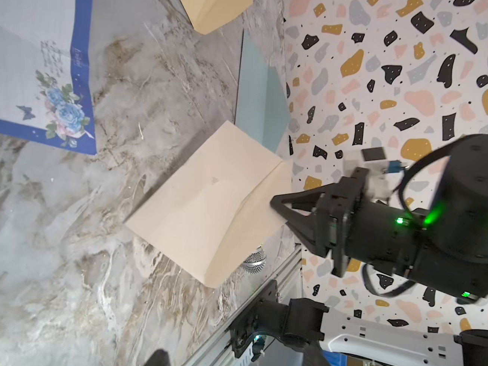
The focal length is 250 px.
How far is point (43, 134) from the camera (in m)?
0.211
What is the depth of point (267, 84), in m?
0.558
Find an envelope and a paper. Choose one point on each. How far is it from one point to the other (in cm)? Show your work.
Envelope: at (206, 219), depth ≈ 30.5 cm
Paper: at (213, 5), depth ≈ 38.9 cm
Gap in the image plane ≈ 31.2 cm
Depth gap = 38.9 - 30.5 = 8.4 cm
Total distance = sqrt(gap in the image plane^2 + depth gap^2) = sqrt(31.2^2 + 8.4^2) = 32.3 cm
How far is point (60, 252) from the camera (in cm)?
23.0
